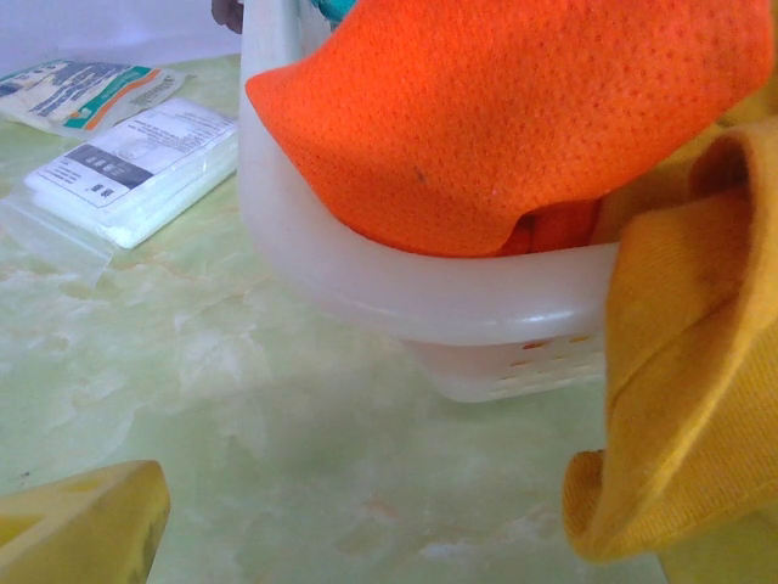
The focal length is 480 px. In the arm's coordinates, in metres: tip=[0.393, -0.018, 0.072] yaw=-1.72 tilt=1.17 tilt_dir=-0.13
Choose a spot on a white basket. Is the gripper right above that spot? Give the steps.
White basket: at (401, 286)
Going straight down, the gripper lands at: (411, 555)
Offset right in the picture ~ 0.002 m
Offset up in the picture ~ 0.020 m
Picture right, in the arm's axes = (cos(yaw), sin(yaw)) = (cos(-1.72), sin(-1.72)) = (-0.149, -0.989)
Picture up, in the arm's axes = (-sin(yaw), cos(yaw)) = (0.989, -0.149)
Move = offset right * picture right + offset up * picture up = 0.002 * (-0.149, -0.989) + 0.020 * (0.989, -0.149) = (0.019, -0.005) m
New position = tip + move = (0.393, -0.018) + (0.019, -0.005) = (0.412, -0.023) m
Distance to move = sqrt(0.019**2 + (-0.005)**2) = 0.01965 m
Lined up (within 0.02 m)? 0.01965 < 0.02, so yes
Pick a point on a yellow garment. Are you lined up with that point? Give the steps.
Yellow garment: at (681, 365)
Going straight down, the gripper lands at: (411, 555)
Offset right in the picture ~ 0.038 m
Offset up in the picture ~ -0.001 m
Picture right, in the arm's axes = (cos(yaw), sin(yaw)) = (cos(-1.72), sin(-1.72)) = (-0.149, -0.989)
Picture up, in the arm's axes = (-sin(yaw), cos(yaw)) = (0.989, -0.149)
Move = offset right * picture right + offset up * picture up = 0.038 * (-0.149, -0.989) + (-0.001) * (0.989, -0.149) = (-0.007, -0.037) m
New position = tip + move = (0.393, -0.018) + (-0.007, -0.037) = (0.386, -0.055) m
Distance to move = sqrt((-0.007)**2 + (-0.037)**2) = 0.038 m
Lined up (within 0.02 m)? 0.038 >= 0.02, so no
